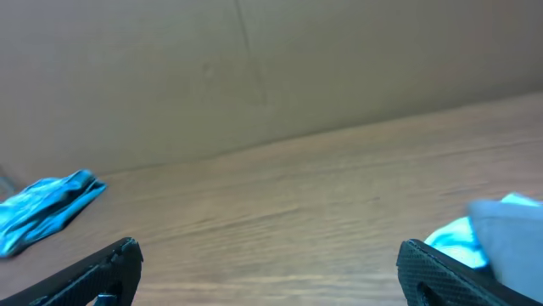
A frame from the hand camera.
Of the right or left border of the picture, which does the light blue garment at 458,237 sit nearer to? Right.
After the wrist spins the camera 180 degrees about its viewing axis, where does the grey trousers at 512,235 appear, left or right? Left.
